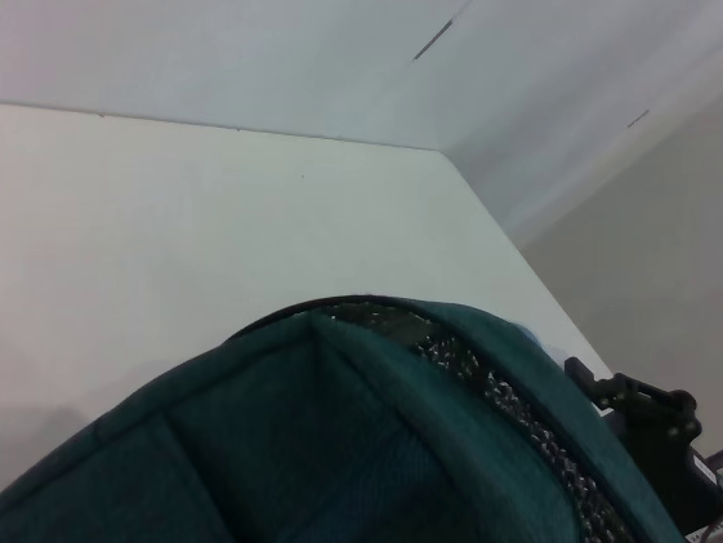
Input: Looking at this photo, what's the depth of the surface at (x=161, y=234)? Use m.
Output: 0.465
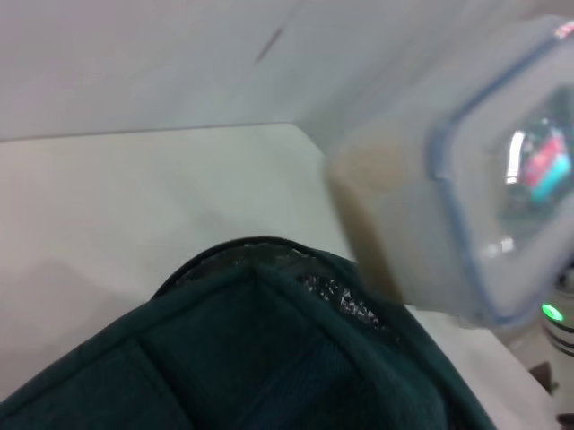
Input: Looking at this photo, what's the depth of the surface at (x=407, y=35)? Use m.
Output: 0.873
